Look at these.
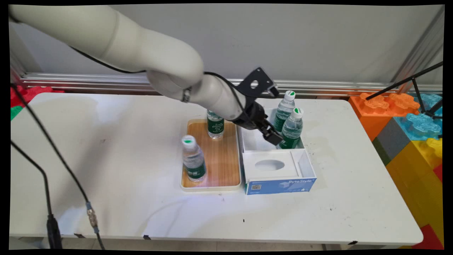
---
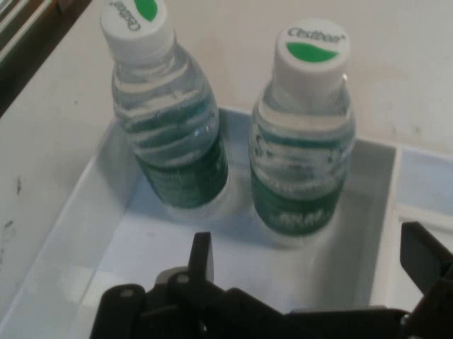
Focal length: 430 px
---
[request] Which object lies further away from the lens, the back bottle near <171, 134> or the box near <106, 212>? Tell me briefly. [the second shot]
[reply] Looks like the box.
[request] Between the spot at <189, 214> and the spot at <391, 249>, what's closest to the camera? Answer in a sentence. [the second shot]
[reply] It looks like the spot at <391, 249> is nearer.
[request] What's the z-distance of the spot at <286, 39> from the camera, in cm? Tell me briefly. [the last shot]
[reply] Maybe 18.8 cm.
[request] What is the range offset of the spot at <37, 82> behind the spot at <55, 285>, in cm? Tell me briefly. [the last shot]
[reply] 15.7 cm behind.
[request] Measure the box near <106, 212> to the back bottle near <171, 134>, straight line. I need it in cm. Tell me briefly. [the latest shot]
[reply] Looks like 11.3 cm.
